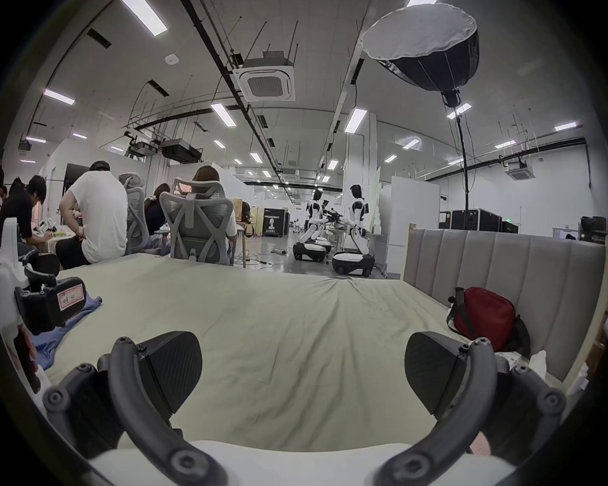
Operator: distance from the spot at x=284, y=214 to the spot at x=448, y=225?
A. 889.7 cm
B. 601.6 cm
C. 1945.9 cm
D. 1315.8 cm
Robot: B.
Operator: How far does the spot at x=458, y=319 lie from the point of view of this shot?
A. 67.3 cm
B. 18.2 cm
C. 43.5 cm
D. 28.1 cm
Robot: C.
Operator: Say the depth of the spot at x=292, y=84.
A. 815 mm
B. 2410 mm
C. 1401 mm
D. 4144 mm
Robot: B.
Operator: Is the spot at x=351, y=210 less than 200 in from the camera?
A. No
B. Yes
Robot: B.
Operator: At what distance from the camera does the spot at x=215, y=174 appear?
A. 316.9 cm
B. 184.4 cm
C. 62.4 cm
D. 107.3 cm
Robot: D.
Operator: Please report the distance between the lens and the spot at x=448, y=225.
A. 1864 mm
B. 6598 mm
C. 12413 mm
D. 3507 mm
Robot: D.
